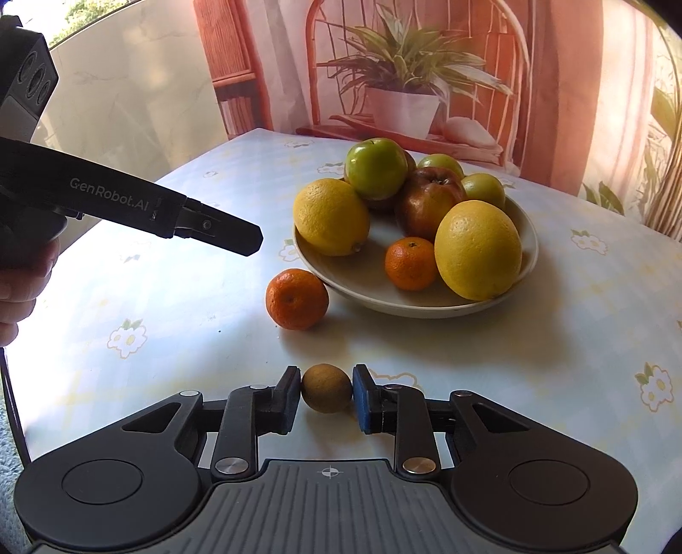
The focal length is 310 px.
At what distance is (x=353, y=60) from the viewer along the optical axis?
44.7 centimetres

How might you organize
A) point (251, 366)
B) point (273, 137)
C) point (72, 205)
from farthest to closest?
point (273, 137) → point (251, 366) → point (72, 205)

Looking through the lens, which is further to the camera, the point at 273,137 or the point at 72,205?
the point at 273,137

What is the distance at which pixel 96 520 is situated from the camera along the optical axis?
0.109ft

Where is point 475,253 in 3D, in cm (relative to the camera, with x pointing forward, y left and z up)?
(15.5, -7.9, 2.4)

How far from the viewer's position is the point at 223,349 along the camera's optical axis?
20.4 centimetres

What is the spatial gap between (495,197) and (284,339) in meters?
0.198

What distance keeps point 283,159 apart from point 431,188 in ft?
0.939

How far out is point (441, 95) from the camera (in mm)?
408

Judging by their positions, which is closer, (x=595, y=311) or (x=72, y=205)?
(x=72, y=205)

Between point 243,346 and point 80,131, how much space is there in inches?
41.36

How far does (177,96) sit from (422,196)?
96.5cm

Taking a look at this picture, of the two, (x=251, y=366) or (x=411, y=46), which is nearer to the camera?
(x=251, y=366)

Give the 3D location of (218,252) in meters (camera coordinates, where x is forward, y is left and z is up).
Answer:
(0.283, 0.101, 0.042)

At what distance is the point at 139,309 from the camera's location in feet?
0.804

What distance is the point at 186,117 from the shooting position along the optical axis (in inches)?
32.87

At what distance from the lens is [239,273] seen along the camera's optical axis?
0.257 m

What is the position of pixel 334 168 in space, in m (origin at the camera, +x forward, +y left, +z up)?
(0.379, -0.010, 0.163)

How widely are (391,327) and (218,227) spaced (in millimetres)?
120

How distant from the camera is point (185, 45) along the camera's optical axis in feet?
2.174

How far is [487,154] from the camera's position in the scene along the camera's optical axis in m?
0.432

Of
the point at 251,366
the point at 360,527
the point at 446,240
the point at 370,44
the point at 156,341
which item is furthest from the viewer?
the point at 370,44
